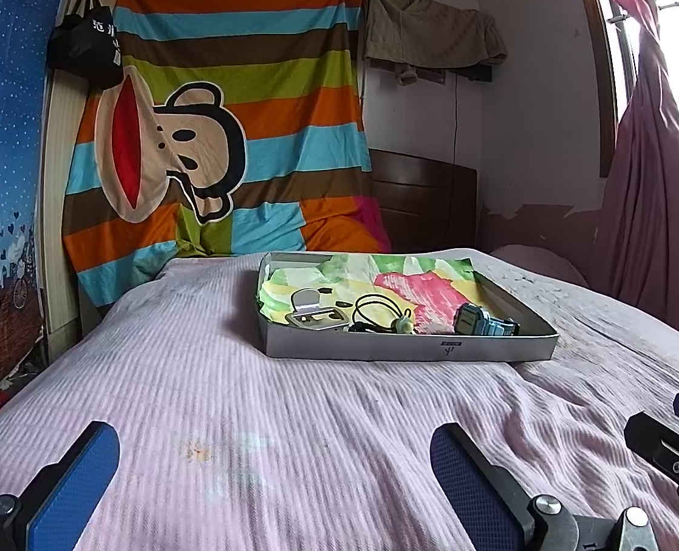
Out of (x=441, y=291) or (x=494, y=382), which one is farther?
(x=441, y=291)

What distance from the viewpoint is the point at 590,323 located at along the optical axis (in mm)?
467

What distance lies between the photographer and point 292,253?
564 mm

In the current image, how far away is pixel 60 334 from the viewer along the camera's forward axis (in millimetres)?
1147

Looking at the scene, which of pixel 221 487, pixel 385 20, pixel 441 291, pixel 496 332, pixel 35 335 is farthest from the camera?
pixel 385 20

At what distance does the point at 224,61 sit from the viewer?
4.925 ft

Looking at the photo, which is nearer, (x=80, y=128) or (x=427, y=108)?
(x=80, y=128)

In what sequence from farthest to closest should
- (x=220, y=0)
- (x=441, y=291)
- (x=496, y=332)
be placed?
(x=220, y=0) → (x=441, y=291) → (x=496, y=332)

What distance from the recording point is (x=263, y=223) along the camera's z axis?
1.402m

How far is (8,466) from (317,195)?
152.5cm

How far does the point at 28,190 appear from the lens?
0.808m

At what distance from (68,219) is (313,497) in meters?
1.438

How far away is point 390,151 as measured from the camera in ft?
6.084

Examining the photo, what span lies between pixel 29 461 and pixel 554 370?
461 millimetres

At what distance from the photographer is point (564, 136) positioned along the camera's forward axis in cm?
132.3

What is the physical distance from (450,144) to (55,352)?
83.61 inches

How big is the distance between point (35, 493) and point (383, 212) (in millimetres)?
1847

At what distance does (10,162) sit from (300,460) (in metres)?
1.080

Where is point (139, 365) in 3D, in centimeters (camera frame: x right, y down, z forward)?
(-13.5, 6.0, 22.3)

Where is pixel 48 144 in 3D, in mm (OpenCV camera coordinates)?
(-984, -508, 968)

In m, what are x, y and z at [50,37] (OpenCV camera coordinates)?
(-0.889, -0.854, 0.775)

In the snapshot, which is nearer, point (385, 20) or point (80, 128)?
point (80, 128)

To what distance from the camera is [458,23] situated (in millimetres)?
1674
